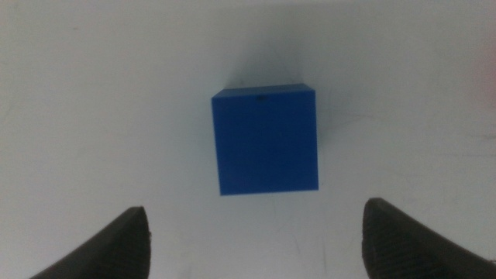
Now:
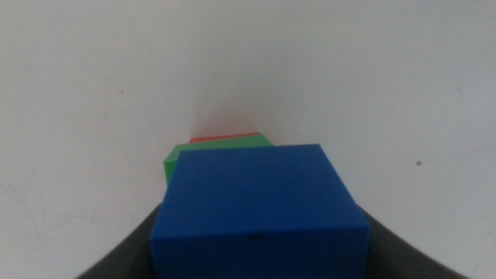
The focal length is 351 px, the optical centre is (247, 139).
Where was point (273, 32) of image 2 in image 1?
out of view
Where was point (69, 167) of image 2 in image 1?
[376, 40]
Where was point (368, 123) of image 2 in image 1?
out of view
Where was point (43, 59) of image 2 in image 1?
out of view
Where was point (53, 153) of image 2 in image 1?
[362, 22]
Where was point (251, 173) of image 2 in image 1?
moved
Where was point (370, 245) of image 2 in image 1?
on the gripper
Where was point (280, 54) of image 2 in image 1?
out of view
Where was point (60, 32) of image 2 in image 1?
out of view
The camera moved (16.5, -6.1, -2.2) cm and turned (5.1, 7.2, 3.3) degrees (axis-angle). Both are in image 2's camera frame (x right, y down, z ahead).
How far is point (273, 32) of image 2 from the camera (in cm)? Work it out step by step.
Match in image 1: out of view, so can't triangulate
Depth by eye: about 24.1 cm
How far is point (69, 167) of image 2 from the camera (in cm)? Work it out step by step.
Match in image 1: (376, 40)
Lens distortion: small
With the camera's turn undone = (376, 40) rotated by (-5.1, -7.2, -3.3) degrees = (321, 70)
Shift in x = 321 - 69 = 252 px
Pixels from centre = 321 - 247 = 74 px
Depth = (focal length * move right - pixels from centre * move ahead) / shift = (351 * 16.5 - 74 * (-2.2)) / 252 = (5791.5 - (-162.8)) / 252 = 5954.3 / 252 = 23.6 cm
